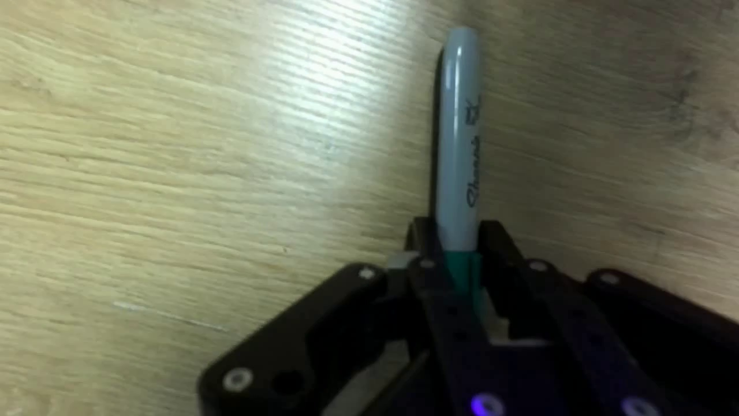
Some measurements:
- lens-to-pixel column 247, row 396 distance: 8.2cm
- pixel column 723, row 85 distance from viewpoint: 20.6cm
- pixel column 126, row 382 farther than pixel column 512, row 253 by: 2.6cm
